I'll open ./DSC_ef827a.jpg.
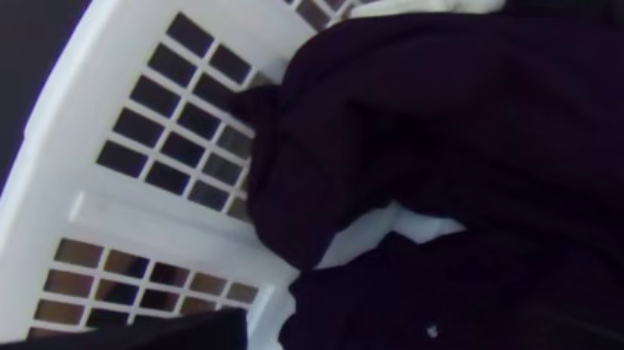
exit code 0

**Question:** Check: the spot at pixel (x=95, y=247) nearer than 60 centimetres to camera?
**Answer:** yes

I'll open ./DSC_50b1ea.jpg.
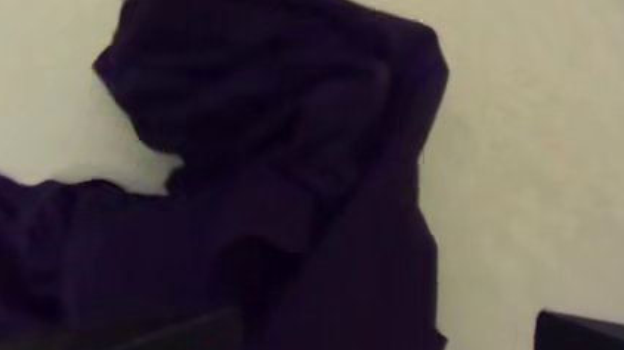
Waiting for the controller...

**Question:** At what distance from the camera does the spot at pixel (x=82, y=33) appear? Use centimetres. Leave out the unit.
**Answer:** 31.9

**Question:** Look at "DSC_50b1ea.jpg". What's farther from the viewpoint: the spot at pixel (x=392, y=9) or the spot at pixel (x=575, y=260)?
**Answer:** spot at pixel (x=392, y=9)

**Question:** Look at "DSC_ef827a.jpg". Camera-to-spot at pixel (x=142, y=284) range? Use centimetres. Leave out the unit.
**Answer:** 34.0

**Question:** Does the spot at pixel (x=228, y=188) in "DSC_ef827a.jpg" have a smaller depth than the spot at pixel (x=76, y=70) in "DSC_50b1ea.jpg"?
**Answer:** no

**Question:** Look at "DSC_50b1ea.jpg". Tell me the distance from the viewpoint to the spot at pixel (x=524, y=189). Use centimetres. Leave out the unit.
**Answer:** 32.1

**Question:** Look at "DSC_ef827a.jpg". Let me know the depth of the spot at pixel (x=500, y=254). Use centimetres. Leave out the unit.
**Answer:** 28.3

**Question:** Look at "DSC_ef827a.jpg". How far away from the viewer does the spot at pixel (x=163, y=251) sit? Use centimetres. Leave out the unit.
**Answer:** 34.7

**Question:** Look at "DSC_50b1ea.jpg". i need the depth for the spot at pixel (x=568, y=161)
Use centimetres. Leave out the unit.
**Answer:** 33.3

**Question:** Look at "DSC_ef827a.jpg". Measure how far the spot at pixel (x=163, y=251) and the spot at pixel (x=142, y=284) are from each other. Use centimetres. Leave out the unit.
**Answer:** 2.8

